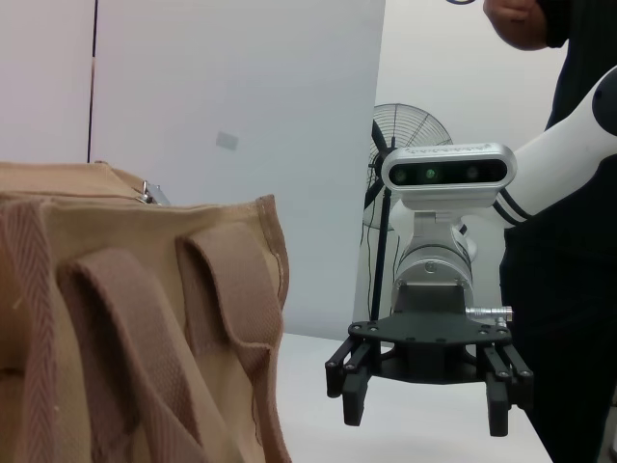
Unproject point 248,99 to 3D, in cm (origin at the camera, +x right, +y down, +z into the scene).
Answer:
(-7.5, -18.8, 82.2)

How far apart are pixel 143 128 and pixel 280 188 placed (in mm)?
215

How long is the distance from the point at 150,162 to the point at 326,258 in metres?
0.29

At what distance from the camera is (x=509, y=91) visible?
8.020 feet

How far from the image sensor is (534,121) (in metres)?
2.45

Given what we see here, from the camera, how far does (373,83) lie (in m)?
0.80

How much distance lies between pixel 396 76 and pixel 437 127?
0.28m

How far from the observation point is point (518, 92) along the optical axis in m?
2.44

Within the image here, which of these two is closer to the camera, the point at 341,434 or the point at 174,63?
the point at 341,434

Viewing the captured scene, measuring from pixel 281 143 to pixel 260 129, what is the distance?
0.04m

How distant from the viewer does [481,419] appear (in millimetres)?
607

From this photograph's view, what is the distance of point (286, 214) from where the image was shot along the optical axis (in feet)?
2.74

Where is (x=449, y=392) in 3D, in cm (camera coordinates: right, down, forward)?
(16.8, 18.0, 67.3)

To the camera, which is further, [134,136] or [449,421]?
[134,136]

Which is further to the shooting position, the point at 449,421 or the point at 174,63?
the point at 174,63

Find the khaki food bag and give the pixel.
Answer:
(145, 318)

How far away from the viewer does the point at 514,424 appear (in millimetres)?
601

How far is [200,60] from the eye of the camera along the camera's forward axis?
2.702ft
